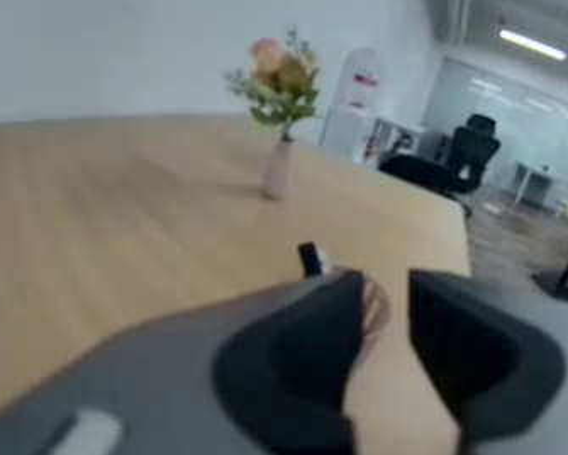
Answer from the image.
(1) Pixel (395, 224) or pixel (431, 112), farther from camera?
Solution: pixel (431, 112)
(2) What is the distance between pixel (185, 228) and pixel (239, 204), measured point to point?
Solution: around 0.12 m
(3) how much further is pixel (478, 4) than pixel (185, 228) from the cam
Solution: around 2.18 m
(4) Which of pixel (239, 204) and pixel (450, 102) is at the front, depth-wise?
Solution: pixel (239, 204)
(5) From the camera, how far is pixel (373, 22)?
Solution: around 1.56 m
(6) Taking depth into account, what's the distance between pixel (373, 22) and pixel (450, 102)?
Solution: around 3.49 m
